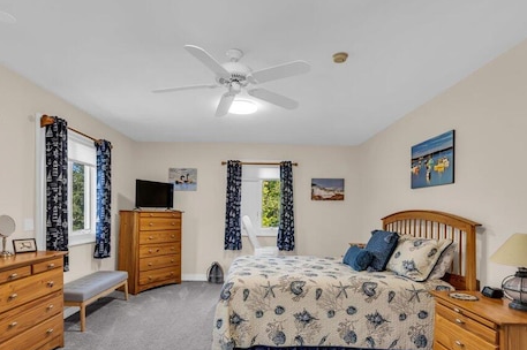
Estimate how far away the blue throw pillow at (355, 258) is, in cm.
327.6
